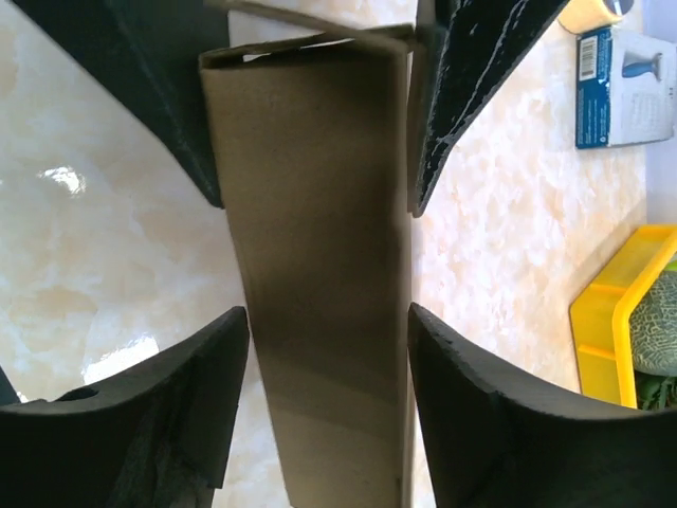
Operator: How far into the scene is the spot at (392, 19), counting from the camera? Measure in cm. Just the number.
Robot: 27.5
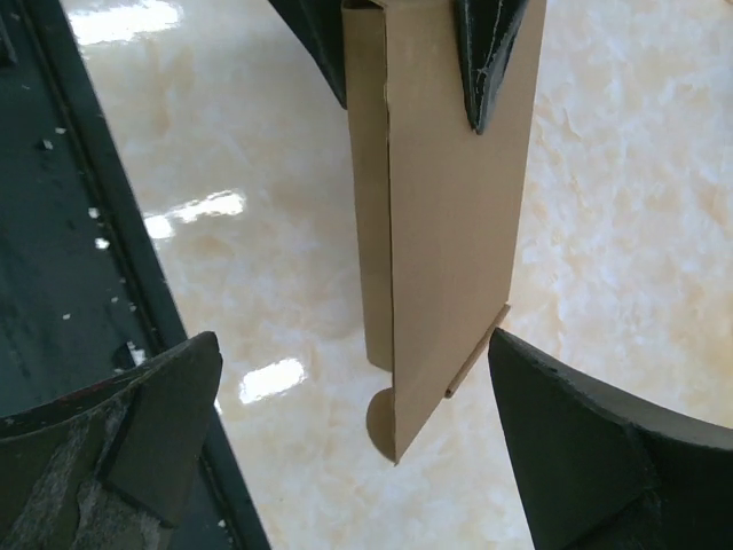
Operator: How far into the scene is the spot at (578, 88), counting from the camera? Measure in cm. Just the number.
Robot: 34.1
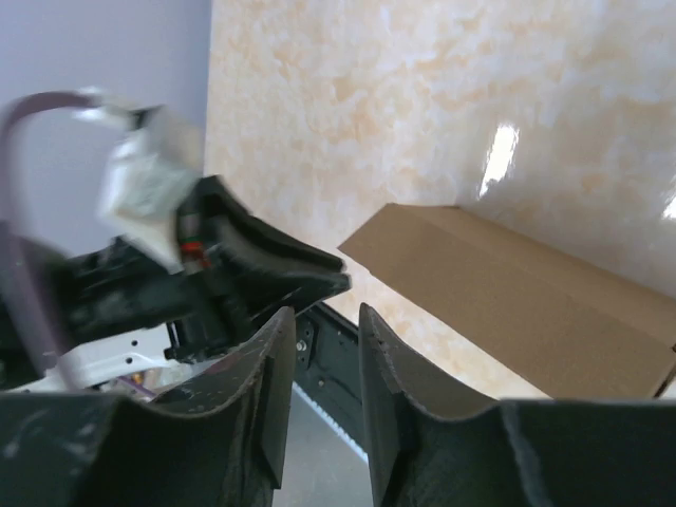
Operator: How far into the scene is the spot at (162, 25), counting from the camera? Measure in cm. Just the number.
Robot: 63.2
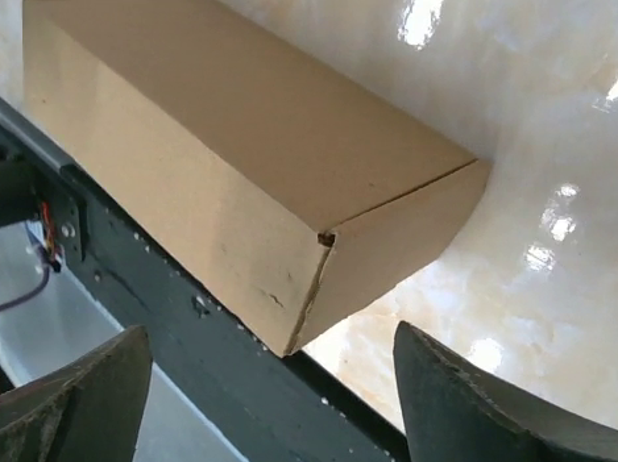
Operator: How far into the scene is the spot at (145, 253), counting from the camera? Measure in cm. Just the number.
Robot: 40.4
